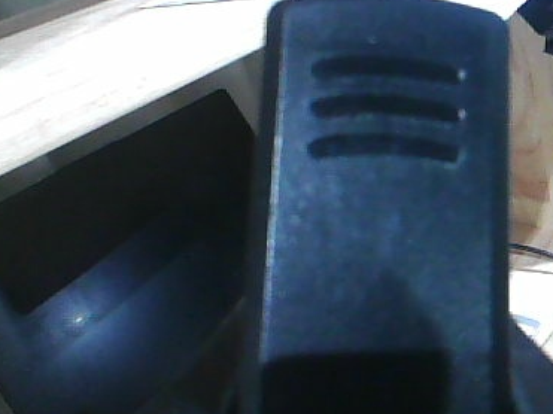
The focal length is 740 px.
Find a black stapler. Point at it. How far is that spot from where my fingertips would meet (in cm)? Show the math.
Where the fingertips would meet: pixel (367, 343), depth ≈ 12.0 cm
Black stapler: pixel (377, 177), depth ≈ 8.8 cm
Forward = object depth - fingertip depth = 8.8 - 12.0 = -3.2 cm
Right of the fingertips ≈ 0.1 cm
Down from the fingertips ≈ -2.8 cm
Total distance = sqrt(forward^2 + right^2 + down^2) = sqrt((-3.2)^2 + 0.1^2 + (-2.8)^2) = 4.3 cm
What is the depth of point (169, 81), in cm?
31.1
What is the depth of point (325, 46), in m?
0.091
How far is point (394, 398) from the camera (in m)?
0.076
